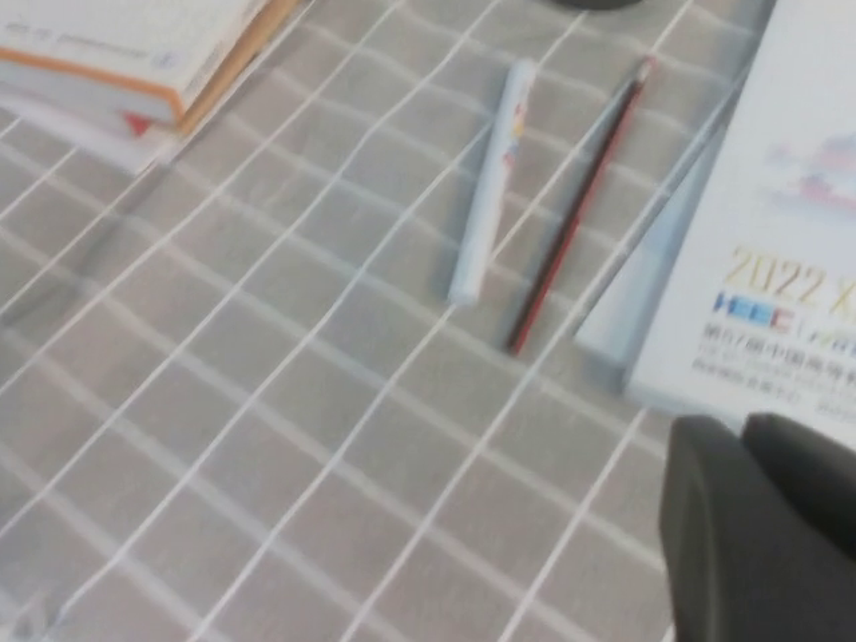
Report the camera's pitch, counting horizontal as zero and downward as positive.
59 deg
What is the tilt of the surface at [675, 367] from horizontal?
2 deg
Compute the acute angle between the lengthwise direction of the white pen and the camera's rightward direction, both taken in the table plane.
76 deg
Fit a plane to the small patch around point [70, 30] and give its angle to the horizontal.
1 deg
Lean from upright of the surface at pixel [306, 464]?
90 deg
